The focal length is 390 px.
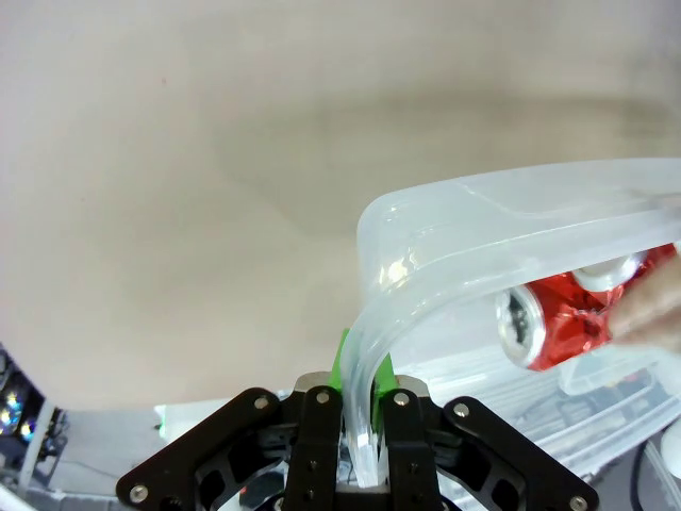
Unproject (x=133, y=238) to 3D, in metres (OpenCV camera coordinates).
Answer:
(-0.173, -0.018, 0.291)

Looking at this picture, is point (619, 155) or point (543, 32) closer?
point (543, 32)

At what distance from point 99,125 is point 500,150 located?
1.032 ft

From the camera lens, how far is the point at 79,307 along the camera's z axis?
0.32 meters

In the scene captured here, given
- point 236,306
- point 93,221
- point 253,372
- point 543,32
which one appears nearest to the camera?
point 543,32

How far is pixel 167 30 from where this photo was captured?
0.21 meters

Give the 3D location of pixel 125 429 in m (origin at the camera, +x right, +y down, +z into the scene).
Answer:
(-1.144, 0.895, 1.692)

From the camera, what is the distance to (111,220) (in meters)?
0.28

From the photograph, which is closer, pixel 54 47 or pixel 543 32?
pixel 54 47

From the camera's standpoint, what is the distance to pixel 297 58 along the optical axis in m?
0.23

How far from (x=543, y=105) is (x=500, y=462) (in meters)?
0.29

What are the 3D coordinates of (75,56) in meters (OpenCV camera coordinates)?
(-0.190, -0.146, 0.201)

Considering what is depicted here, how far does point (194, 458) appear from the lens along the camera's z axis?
0.08m

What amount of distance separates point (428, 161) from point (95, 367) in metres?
0.41

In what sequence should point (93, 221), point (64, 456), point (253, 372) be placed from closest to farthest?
point (93, 221)
point (253, 372)
point (64, 456)

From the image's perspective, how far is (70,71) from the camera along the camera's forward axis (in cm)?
20.6

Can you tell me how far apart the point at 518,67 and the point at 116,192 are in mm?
329

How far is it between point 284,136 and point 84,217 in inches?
7.15

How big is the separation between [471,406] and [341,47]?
230 millimetres

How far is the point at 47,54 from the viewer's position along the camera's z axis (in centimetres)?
19.4

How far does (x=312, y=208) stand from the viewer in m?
0.30

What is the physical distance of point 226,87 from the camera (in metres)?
0.24

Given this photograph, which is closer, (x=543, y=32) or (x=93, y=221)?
(x=543, y=32)
